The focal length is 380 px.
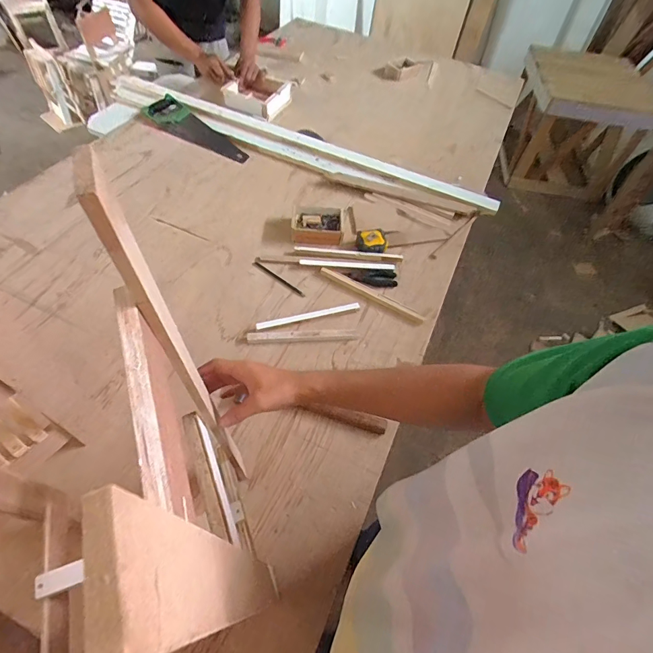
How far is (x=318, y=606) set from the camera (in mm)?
614

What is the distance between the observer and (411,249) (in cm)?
106.1

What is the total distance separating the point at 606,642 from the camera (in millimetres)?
162

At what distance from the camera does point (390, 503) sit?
0.445 m

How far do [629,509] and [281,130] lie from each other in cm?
135.7

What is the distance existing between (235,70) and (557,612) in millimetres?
1850

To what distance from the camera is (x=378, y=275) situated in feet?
3.228

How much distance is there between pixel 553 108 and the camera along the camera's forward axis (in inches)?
80.48

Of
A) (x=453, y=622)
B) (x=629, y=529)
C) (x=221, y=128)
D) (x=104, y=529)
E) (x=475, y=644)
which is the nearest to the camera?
(x=104, y=529)

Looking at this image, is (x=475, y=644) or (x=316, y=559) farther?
(x=316, y=559)

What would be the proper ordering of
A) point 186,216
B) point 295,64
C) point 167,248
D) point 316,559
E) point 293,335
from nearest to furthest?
point 316,559
point 293,335
point 167,248
point 186,216
point 295,64

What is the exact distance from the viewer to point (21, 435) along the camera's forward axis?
62.3 centimetres

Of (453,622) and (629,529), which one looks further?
(453,622)

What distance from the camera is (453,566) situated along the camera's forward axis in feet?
0.917

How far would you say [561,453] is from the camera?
244 mm

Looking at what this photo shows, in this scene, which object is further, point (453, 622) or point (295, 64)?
point (295, 64)

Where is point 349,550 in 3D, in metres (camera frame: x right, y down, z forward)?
(0.040, 0.386, 0.658)

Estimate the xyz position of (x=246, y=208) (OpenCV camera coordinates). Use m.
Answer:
(-0.244, -0.358, 1.155)

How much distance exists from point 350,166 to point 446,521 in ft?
3.684

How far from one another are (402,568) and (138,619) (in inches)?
11.61

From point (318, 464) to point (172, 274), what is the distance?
581 millimetres

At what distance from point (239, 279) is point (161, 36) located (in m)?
1.155

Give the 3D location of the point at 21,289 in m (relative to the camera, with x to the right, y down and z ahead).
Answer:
(-0.702, -0.085, 0.879)
